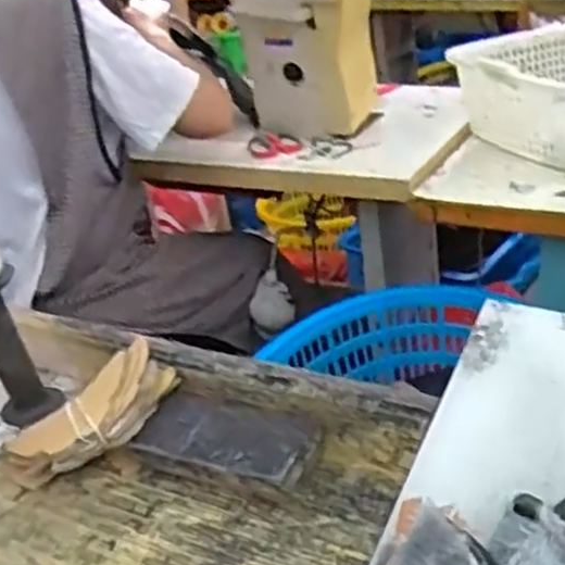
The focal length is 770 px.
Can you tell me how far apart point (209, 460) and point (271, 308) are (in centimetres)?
92.7

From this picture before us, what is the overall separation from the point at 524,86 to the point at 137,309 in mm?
760

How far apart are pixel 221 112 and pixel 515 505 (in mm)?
991

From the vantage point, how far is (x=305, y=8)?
4.456 ft

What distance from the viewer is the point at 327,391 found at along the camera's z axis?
2.180ft

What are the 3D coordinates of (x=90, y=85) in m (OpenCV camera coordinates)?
(-0.269, -0.278, 1.260)

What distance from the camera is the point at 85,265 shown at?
1337mm

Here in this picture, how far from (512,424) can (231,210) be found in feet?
7.240

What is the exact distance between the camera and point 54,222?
4.267ft

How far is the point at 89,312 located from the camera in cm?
135.2

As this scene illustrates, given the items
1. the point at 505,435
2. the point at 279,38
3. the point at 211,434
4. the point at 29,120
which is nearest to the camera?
the point at 505,435

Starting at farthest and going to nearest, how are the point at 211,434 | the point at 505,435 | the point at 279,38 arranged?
the point at 279,38 > the point at 211,434 > the point at 505,435

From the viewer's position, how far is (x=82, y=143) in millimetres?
1280

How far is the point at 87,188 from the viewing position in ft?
4.280

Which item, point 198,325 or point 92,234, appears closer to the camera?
point 92,234

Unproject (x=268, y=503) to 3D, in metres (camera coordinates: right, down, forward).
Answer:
(-0.012, 0.191, 0.654)

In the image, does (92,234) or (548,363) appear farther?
(92,234)

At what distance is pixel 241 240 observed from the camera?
5.129 ft

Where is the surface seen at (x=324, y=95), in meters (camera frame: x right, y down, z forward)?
(0.083, -0.328, 1.460)

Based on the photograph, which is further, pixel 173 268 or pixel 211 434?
pixel 173 268

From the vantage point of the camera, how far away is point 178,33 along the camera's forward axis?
1.578 m

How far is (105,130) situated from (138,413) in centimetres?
69.0

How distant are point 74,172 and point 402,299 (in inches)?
22.18
